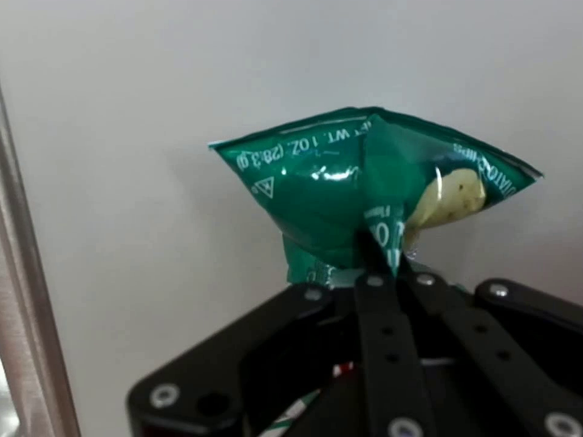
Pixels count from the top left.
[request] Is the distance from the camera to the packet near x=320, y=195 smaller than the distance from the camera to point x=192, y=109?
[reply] Yep.
